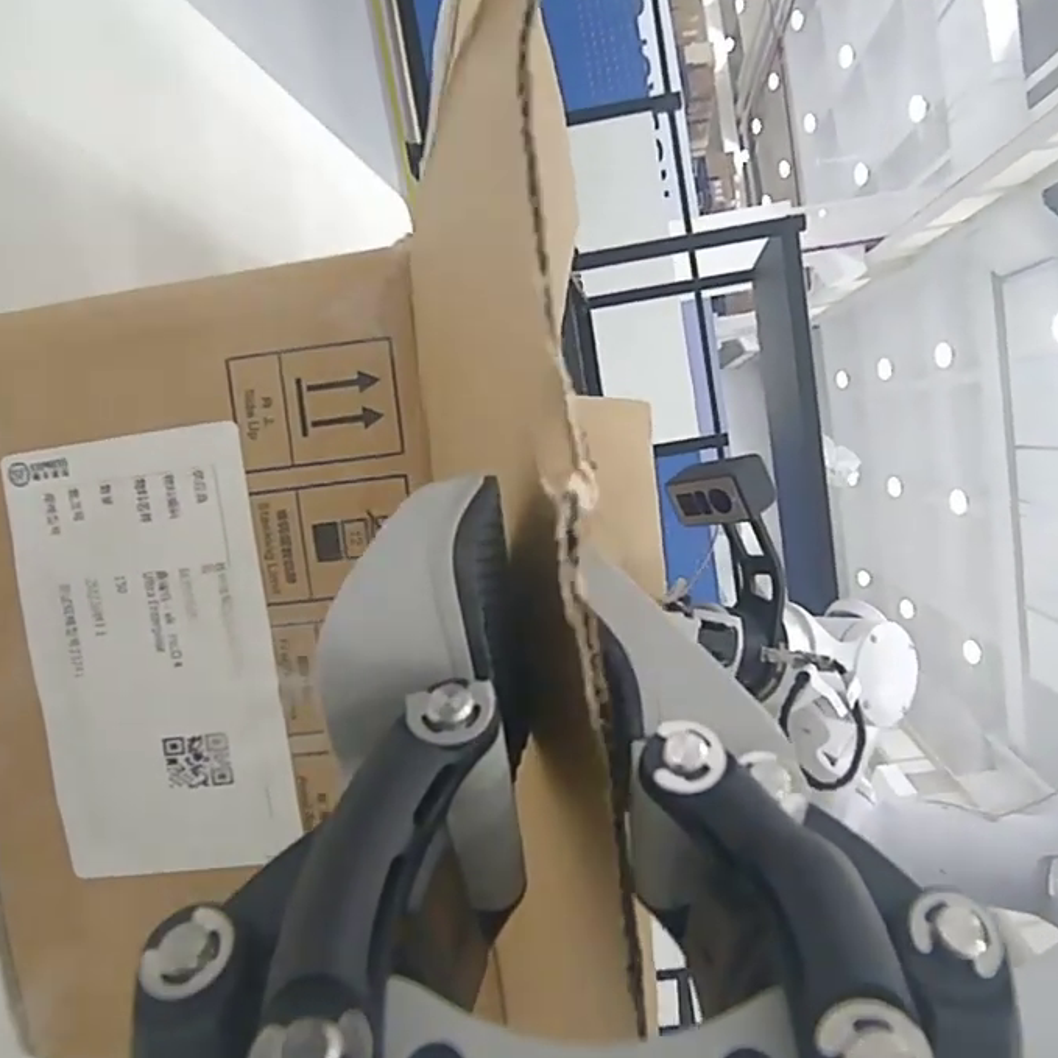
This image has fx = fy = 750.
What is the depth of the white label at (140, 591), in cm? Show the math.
Physical size ≈ 12.8 cm
Opposite edges: (116, 439), (186, 869)
Apparent size = √((186 - 116)² + (869 - 439)²) = 436 px
Distance from the camera = focal length × physical size / apparent size = 750 × 12.8 / 436 = 22.0 cm
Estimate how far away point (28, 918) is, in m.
0.218
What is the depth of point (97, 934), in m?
0.219
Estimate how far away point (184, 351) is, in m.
0.206
